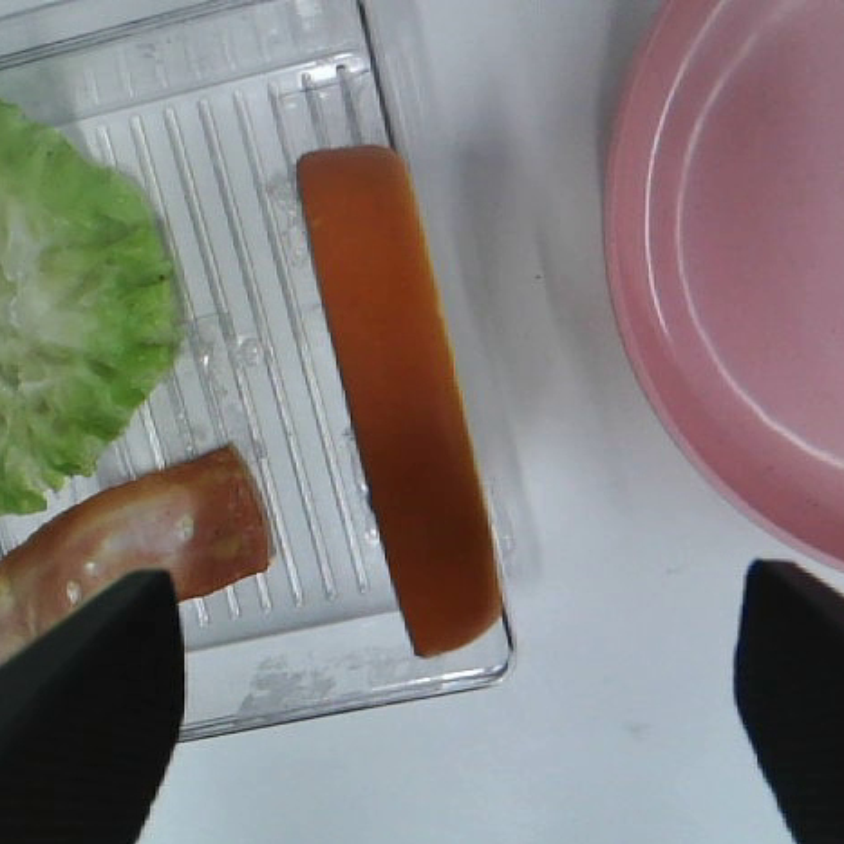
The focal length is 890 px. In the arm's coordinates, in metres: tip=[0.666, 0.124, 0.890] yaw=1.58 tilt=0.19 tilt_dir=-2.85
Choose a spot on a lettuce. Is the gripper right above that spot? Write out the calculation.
Lettuce: at (31, 315)
Spot straight below the gripper: (462, 549)
Offset right in the picture ~ -0.130 m
Offset up in the picture ~ 0.026 m
Picture right, in the arm's axes = (cos(yaw), sin(yaw)) = (cos(1.58), sin(1.58)) = (-0.009, 1.000)
Picture up, in the arm's axes = (-sin(yaw), cos(yaw)) = (-1.000, -0.009)
Move = offset right * picture right + offset up * picture up = -0.130 * (-0.009, 1.000) + 0.026 * (-1.000, -0.009) = (-0.025, -0.130) m
Target = tip + move = (0.666, 0.124) + (-0.025, -0.130) = (0.641, -0.006) m
Length of the move = sqrt((-0.025)**2 + (-0.130)**2) = 0.132 m
Lined up (within 0.02 m)? 0.132 >= 0.02, so no
